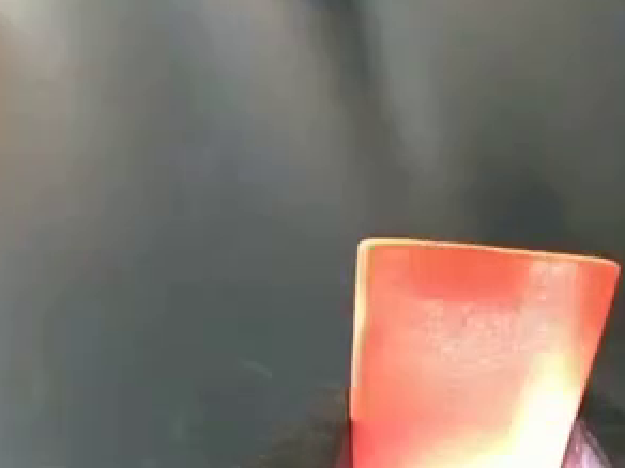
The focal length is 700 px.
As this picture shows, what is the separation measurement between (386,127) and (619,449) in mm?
163

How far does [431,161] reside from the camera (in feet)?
0.70

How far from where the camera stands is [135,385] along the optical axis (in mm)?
196

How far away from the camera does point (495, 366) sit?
0.08 m

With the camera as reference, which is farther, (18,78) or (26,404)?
(18,78)

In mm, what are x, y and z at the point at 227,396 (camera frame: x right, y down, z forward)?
(-22, 44, 186)

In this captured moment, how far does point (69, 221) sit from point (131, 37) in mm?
89

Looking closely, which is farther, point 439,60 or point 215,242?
point 439,60

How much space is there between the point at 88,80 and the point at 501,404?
23.9 centimetres

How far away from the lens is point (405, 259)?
0.08m

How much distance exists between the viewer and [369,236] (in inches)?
8.03

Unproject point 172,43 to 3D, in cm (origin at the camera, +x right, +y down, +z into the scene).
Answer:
(-5.3, -7.2, 28.0)

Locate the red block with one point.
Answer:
(471, 404)

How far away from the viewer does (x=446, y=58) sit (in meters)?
0.24

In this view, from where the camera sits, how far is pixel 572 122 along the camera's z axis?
0.21 meters

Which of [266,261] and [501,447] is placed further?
[266,261]

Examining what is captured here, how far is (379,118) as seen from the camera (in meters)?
0.23

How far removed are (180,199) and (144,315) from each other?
4.2cm
